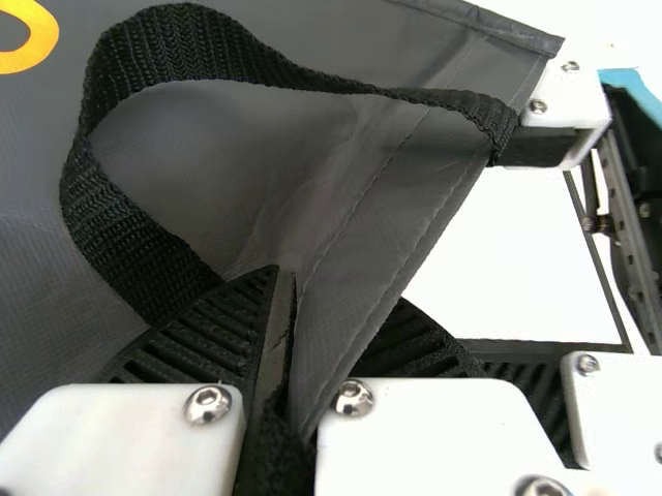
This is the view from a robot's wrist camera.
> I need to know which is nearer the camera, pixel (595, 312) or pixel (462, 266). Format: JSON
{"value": "pixel (462, 266)"}
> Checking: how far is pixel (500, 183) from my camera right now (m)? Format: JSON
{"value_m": 0.448}
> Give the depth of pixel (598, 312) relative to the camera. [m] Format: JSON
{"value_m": 0.474}
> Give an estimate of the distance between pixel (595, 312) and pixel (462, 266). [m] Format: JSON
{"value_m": 0.204}
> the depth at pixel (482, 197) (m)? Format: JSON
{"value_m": 0.432}
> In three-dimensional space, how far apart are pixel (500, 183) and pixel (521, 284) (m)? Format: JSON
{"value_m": 0.114}
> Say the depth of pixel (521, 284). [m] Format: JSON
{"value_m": 0.428}
